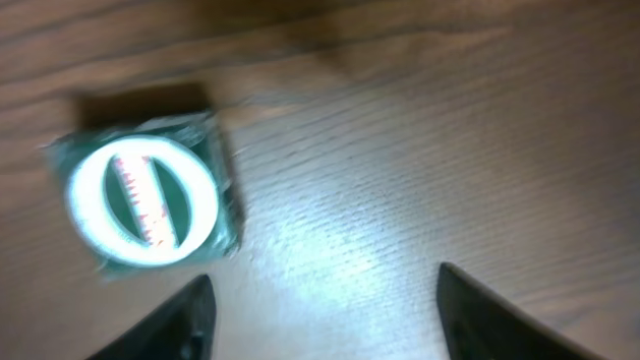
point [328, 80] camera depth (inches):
6
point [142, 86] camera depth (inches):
6
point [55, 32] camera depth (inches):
5
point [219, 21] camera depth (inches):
5
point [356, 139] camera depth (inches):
6
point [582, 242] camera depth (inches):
8
